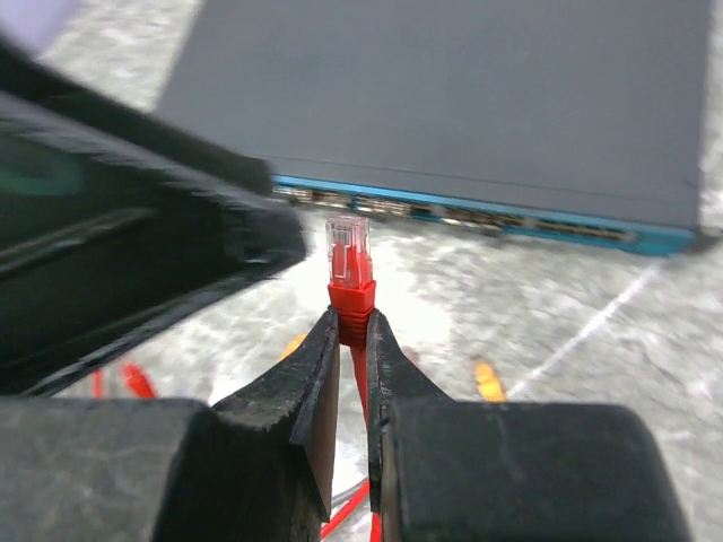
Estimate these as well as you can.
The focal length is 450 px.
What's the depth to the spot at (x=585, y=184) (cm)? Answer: 29.3
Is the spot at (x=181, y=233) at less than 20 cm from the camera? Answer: yes
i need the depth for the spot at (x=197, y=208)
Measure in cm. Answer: 9.4
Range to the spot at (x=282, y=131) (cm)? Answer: 36.6
